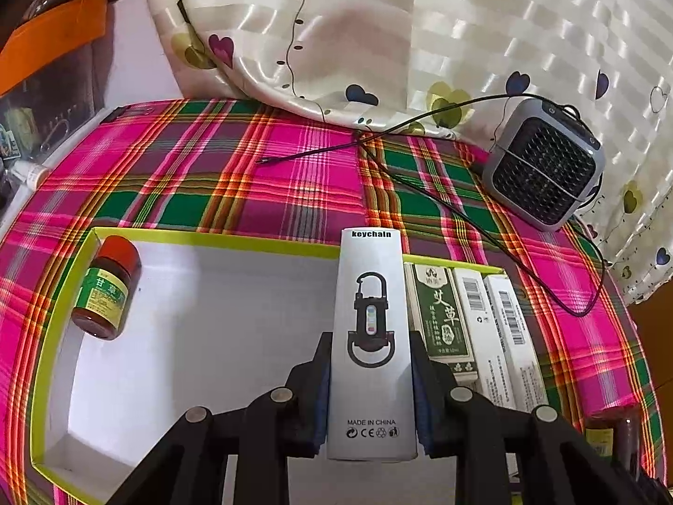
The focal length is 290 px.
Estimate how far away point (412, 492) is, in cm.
11.2
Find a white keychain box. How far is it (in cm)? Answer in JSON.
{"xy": [369, 418], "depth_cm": 8.8}
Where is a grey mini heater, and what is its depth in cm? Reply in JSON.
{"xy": [543, 165], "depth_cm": 24.8}
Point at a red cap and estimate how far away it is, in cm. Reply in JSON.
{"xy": [128, 262], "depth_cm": 12.4}
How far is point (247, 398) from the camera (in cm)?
12.3
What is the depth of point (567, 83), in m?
0.272
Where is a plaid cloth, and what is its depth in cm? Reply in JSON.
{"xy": [177, 165], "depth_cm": 21.5}
